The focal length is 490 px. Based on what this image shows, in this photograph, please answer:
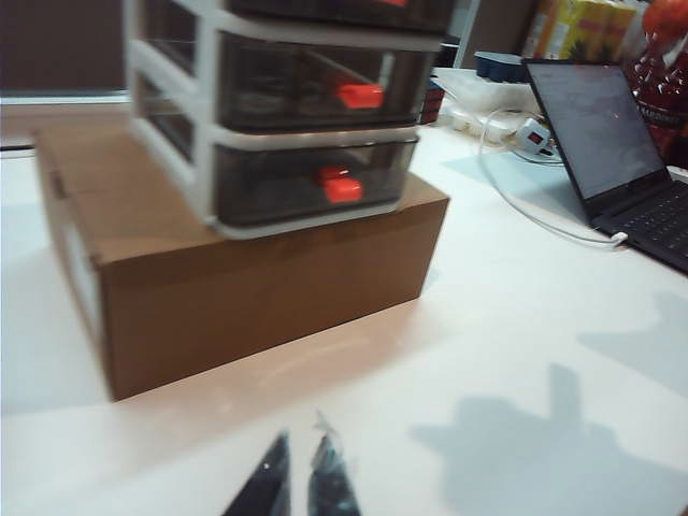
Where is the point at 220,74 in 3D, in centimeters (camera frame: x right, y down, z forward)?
(-6.0, -8.4, 22.3)

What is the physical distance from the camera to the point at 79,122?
1.996 feet

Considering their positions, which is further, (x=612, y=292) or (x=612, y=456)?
(x=612, y=292)

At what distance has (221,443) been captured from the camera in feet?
0.853

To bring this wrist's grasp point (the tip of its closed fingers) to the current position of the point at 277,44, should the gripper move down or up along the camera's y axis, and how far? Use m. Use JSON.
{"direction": "up", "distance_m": 0.135}

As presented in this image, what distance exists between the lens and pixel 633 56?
2.874 ft

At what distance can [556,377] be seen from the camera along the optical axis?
0.349 metres

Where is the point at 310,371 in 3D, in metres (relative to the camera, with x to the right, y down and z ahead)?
(-0.028, 0.072, 0.314)

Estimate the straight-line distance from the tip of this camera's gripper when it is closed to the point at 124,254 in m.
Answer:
0.176

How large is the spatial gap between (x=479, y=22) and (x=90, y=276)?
891 mm

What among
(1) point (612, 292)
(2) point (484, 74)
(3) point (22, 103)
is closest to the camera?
(1) point (612, 292)

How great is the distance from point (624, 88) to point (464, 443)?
2.361 feet

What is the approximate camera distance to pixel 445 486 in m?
0.260

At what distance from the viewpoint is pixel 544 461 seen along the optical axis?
0.932 feet

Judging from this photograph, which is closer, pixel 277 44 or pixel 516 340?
pixel 277 44

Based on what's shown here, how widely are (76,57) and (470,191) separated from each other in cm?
50.8

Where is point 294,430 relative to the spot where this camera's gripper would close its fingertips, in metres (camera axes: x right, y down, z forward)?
(-0.024, 0.058, 0.179)

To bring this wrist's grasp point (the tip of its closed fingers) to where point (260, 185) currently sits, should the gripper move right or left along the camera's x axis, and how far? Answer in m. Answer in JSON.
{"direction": "left", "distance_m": 0.039}

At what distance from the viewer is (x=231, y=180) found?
0.245 m

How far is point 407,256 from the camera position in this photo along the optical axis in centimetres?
36.5

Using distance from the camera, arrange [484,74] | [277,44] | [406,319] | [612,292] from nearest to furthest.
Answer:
[277,44], [406,319], [612,292], [484,74]

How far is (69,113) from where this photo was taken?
0.598m

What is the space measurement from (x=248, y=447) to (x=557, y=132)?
0.521 meters

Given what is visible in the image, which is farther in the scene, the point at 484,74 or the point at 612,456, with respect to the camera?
the point at 484,74

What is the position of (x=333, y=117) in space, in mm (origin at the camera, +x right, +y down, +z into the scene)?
(-10, -77, 264)

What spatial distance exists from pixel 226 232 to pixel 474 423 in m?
0.187

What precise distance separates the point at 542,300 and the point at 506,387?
130 millimetres
